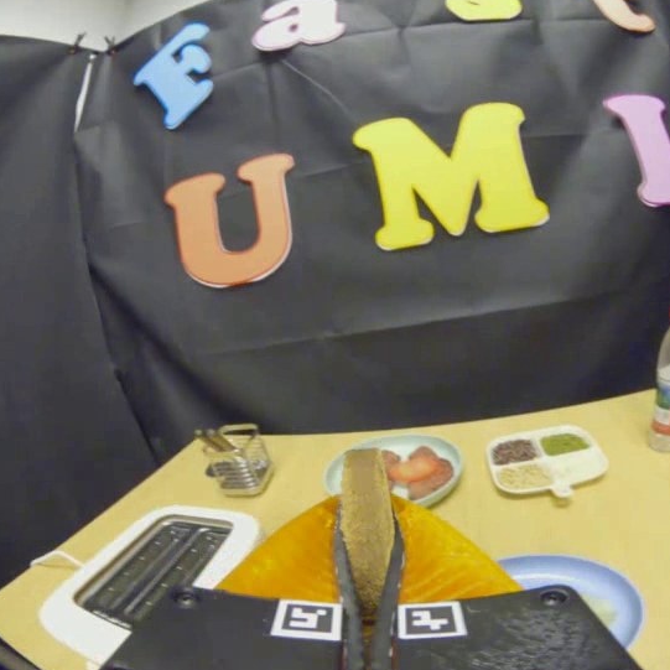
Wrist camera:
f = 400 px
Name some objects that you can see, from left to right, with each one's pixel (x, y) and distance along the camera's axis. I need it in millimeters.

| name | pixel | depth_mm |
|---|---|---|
| blue letter | [166, 73] | 755 |
| orange letter | [204, 258] | 842 |
| metal wire basket | [245, 469] | 536 |
| plate of meat | [421, 468] | 528 |
| yellow letter | [487, 155] | 737 |
| white divided dish | [566, 471] | 453 |

